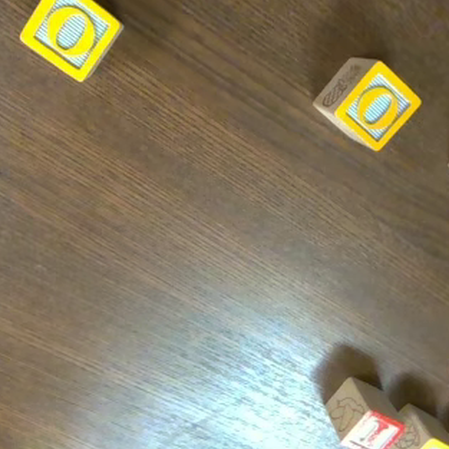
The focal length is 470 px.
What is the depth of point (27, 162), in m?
0.238
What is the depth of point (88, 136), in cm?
23.6
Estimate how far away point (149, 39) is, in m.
0.223
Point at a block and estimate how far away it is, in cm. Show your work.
Location: (71, 32)
Opposite edges: (37, 7), (105, 53)
Apparent size = √((105 − 37)² + (53 − 7)²) = 82 px
Real size ≈ 3.2 cm
Depth = focal length × real size / apparent size = 470 × 3.2 / 82 = 18.3 cm
